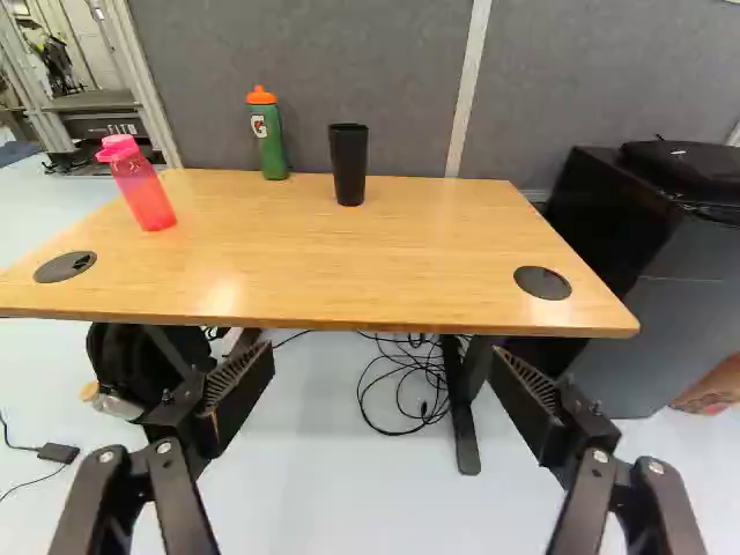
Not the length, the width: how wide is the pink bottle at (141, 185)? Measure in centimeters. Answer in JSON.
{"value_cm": 7.2}
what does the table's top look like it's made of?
it looks like it's made of light-coloured wood or bamboo.
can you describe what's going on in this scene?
a pair of robot grippers is in front of a table that has a few drink containers standing on it. there are loose cables and a dark bag on the pale floor underneath, and grey panels behind. some gym-looking equipment is visible in the back left.
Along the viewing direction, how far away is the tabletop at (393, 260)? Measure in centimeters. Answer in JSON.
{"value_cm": 51.0}
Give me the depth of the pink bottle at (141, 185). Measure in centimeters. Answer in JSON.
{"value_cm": 50.1}
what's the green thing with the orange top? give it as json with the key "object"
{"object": "water bottle"}
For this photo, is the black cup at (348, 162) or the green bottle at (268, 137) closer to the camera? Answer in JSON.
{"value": "black cup"}
